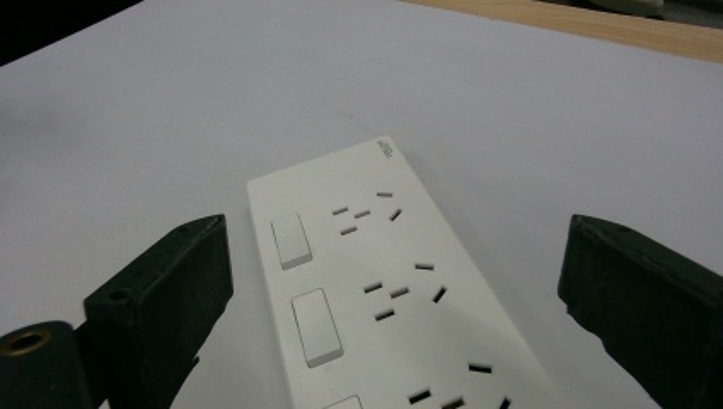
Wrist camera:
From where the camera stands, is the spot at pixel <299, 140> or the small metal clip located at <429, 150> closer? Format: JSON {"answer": null}
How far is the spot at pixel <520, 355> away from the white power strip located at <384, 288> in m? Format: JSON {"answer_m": 0.054}
